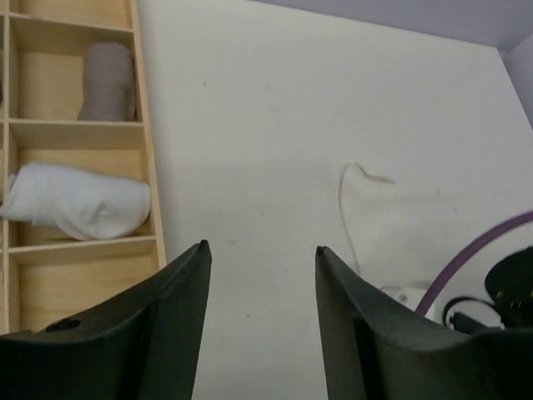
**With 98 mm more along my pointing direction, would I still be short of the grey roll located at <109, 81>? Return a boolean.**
True

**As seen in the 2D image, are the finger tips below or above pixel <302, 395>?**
Above

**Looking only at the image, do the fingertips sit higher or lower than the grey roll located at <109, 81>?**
Lower

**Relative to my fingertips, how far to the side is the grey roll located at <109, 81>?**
Left 15.4 cm

